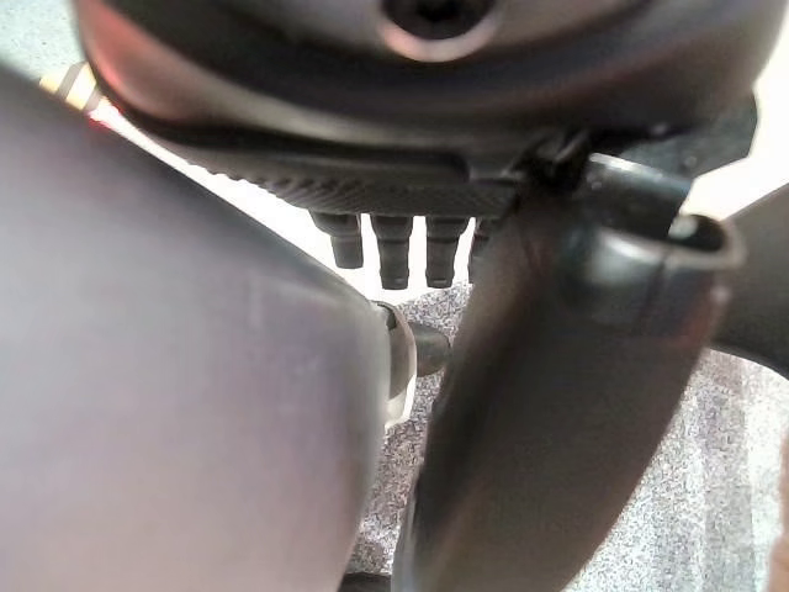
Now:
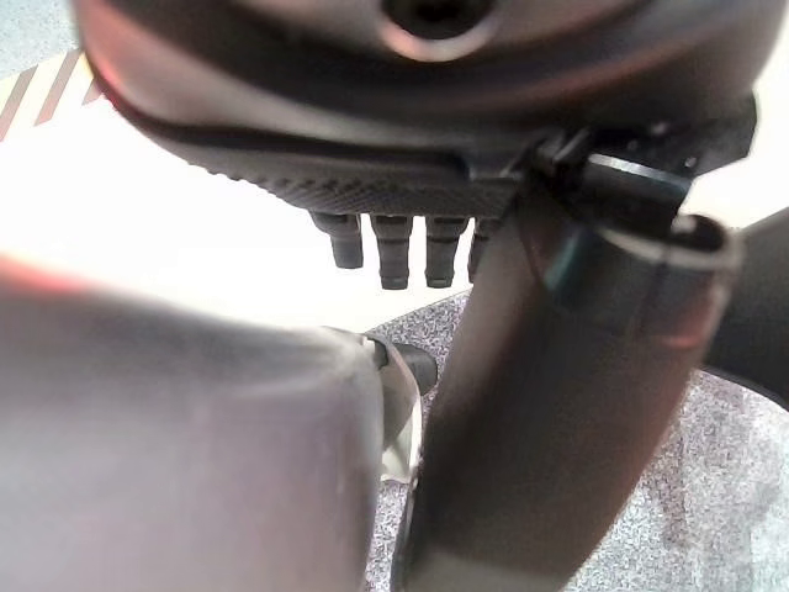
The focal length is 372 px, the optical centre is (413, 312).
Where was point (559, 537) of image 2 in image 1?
on the gripper
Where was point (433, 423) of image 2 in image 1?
on the gripper
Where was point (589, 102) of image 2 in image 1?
on the gripper
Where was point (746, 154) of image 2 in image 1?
on the gripper
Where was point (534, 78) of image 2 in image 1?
on the gripper
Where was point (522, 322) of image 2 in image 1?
on the gripper
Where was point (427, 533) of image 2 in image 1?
on the gripper
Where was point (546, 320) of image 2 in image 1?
on the gripper
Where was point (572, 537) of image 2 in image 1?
on the gripper
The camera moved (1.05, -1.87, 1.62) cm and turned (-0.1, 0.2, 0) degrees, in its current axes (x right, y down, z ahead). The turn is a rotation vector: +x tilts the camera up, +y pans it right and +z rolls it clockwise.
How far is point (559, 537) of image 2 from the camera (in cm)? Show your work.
In image 1: it moves with the camera, so can't triangulate
Depth ≈ 6.2 cm
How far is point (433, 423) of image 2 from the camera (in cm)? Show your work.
In image 1: it moves with the camera, so can't triangulate
Depth ≈ 6.7 cm
